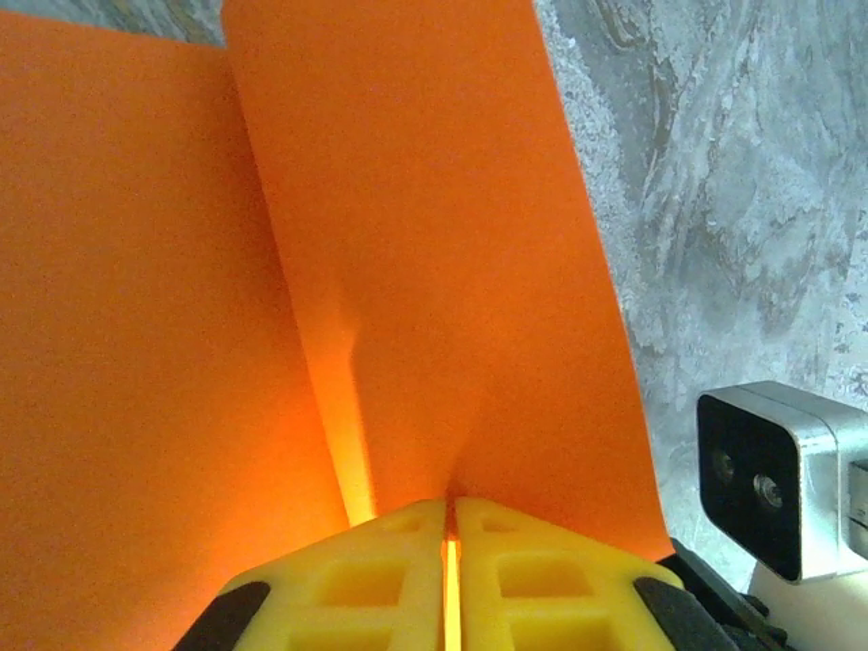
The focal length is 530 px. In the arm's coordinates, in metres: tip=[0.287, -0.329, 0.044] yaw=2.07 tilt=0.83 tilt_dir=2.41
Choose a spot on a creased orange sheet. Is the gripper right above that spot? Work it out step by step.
Creased orange sheet: at (463, 328)
Where the gripper would land: (354, 476)
Error right in the picture ~ -0.001 m
Error up in the picture ~ 0.036 m
Picture right, in the arm's axes = (cos(yaw), sin(yaw)) = (cos(2.07), sin(2.07)) = (-0.479, 0.878)
Picture up, in the arm's axes = (-sin(yaw), cos(yaw)) = (-0.878, -0.479)
Move = error right * picture right + error up * picture up = -0.001 * (-0.479, 0.878) + 0.036 * (-0.878, -0.479) = (-0.031, -0.018) m
Target = tip + move = (0.287, -0.329) + (-0.031, -0.018) = (0.256, -0.347) m
Distance to move = sqrt((-0.031)**2 + (-0.018)**2) = 0.036 m
Lined up (within 0.02 m)? 0.036 >= 0.02, so no
